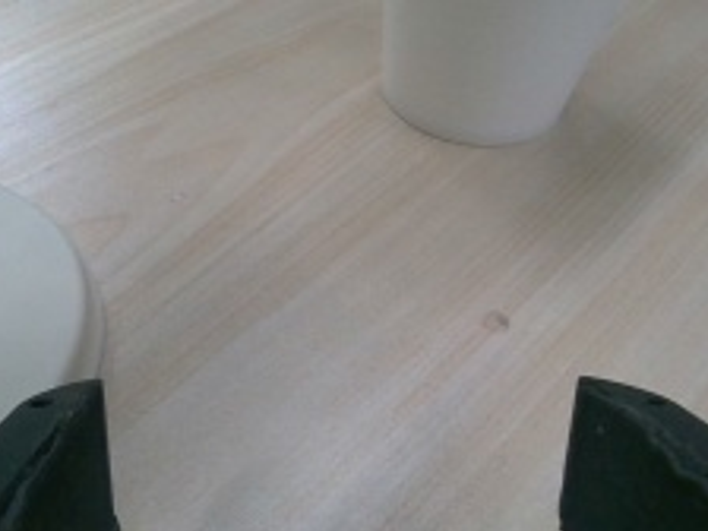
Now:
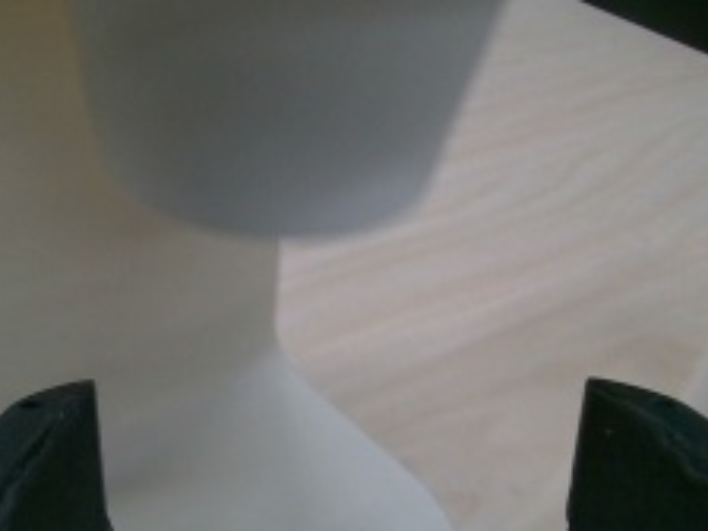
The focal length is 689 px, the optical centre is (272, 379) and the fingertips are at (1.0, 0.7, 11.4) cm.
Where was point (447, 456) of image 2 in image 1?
[94, 178]
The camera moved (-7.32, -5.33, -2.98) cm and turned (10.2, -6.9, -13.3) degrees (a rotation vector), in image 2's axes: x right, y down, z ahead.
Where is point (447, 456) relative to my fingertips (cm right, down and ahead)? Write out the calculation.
Match in image 1: (94, 178)
Lens distortion: small
With the camera's turn undone = (94, 178) rotated by (-10.2, 6.9, 13.3) degrees = (219, 284)
Disparity in x = 219 - 447 = -228 px
Pixels from centre = 219 - 272 = -53 px
Depth = (focal length × move right - pixels from centre × move ahead) / disparity = (689 × (-7.32) - (-53) × (-2.98)) / (-228) = (-5043.48 - 157.94) / (-228) = -5201.42 / (-228) = 22.8 cm
Right of the camera = (x - centre x) × depth / focal length = (447 - 272) × 22.8 / 689 = 5.8 cm
Down from the camera = (y - centre y) × depth / focal length = (456 - 379) × 22.8 / 689 = 2.5 cm
Offset = (right, down, depth) - fingertips = (5.8, 2.5, 22.8) - (1.0, 0.7, 11.4) = (4.8, 1.8, 11.4) cm
If I closed now, would that point be between the fingertips? no
